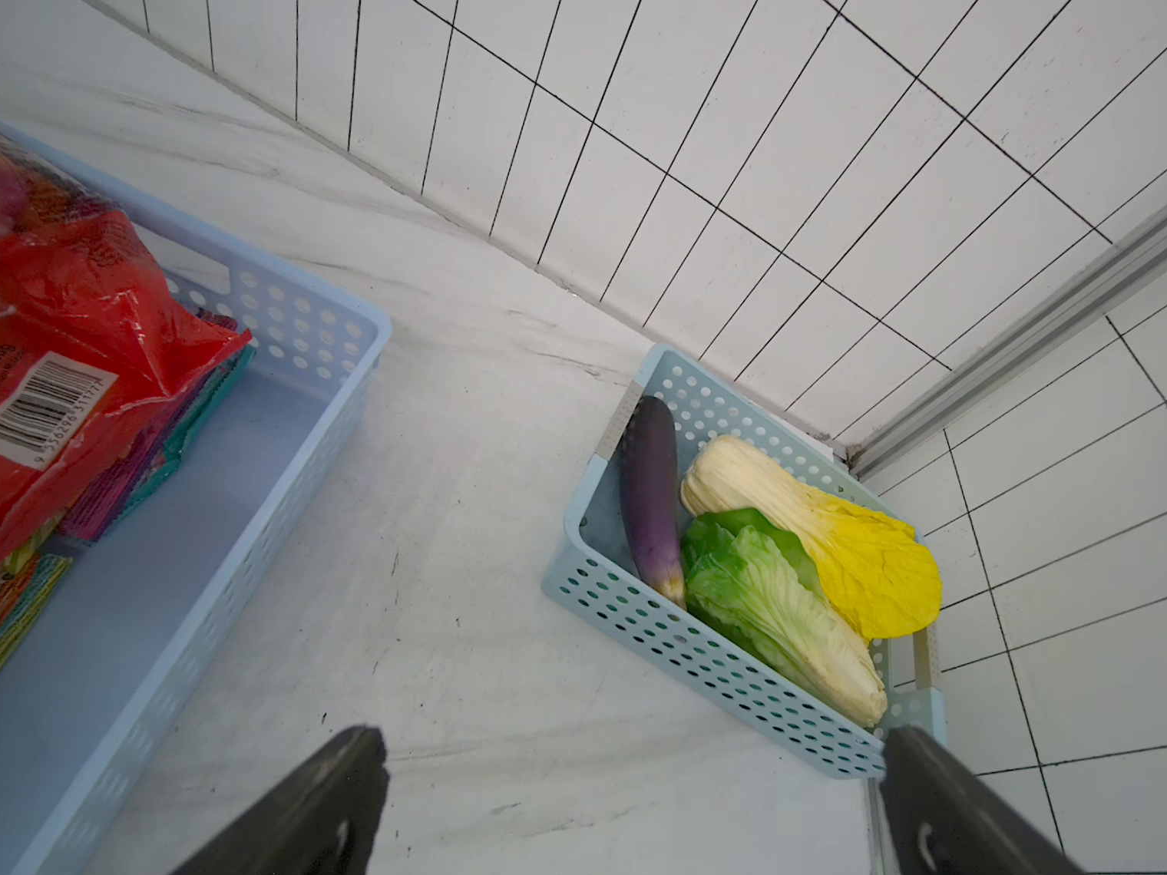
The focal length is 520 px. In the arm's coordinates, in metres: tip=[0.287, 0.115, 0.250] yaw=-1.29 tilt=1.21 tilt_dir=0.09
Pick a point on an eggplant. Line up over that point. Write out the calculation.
Eggplant: at (651, 462)
Going straight down, the gripper lands at: (422, 861)
Gap right in the image ~ 0.100 m
Gap up in the image ~ 0.235 m
Image right, in the arm's axes = (cos(yaw), sin(yaw)) = (cos(-1.29), sin(-1.29)) = (0.277, -0.961)
Image up, in the arm's axes = (-sin(yaw), cos(yaw)) = (0.961, 0.277)
Move = gap right * image right + gap up * image up = 0.100 * (0.277, -0.961) + 0.235 * (0.961, 0.277) = (0.254, -0.031) m
Goal = tip + move = (0.287, 0.115) + (0.254, -0.031) = (0.541, 0.084) m
Length of the move = sqrt(0.254**2 + (-0.031)**2) = 0.256 m
Lined up already (within 0.02 m)? 0.256 >= 0.02, so no
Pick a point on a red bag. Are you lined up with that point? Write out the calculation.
Red bag: at (57, 340)
Going straight down, the gripper lands at: (422, 861)
Gap right in the image ~ -0.206 m
Gap up in the image ~ 0.152 m
Image right, in the arm's axes = (cos(yaw), sin(yaw)) = (cos(-1.29), sin(-1.29)) = (0.277, -0.961)
Image up, in the arm's axes = (-sin(yaw), cos(yaw)) = (0.961, 0.277)
Move = gap right * image right + gap up * image up = -0.206 * (0.277, -0.961) + 0.152 * (0.961, 0.277) = (0.089, 0.240) m
Goal = tip + move = (0.287, 0.115) + (0.089, 0.240) = (0.376, 0.355) m
Length of the move = sqrt(0.089**2 + 0.240**2) = 0.256 m
Lined up (within 0.02 m)? 0.256 >= 0.02, so no
